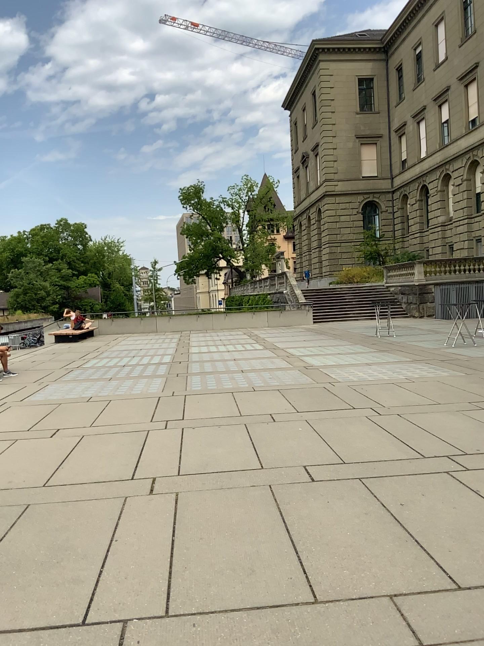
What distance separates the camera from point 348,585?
2.79 metres

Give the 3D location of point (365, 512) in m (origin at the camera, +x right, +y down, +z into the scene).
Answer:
(0.84, 1.31, 3.69)

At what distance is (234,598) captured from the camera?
8.94ft

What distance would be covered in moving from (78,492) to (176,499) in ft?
2.78

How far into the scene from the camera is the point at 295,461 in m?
4.78

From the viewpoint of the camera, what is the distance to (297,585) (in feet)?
9.23

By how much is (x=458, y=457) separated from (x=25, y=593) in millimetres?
3635

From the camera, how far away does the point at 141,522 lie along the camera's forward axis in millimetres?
3656

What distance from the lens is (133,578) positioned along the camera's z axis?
295 cm

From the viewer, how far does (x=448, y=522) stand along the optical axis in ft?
11.4

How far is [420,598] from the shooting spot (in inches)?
105

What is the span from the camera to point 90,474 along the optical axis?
183 inches

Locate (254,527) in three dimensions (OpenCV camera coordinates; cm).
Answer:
(8, 135, 351)

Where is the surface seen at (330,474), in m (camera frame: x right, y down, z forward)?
(0.72, 1.27, 4.46)
